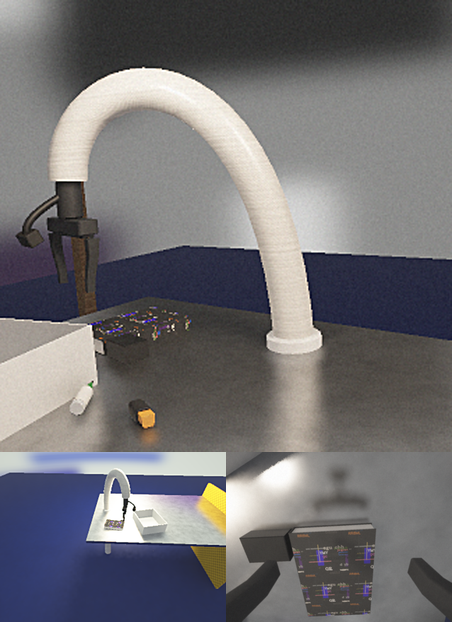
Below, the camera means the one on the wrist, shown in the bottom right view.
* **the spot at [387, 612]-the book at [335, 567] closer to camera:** The book at [335, 567]
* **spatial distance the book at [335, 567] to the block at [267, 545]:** 10.7 centimetres
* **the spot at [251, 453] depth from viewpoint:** 15.5 centimetres
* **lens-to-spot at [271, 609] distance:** 29.1 centimetres
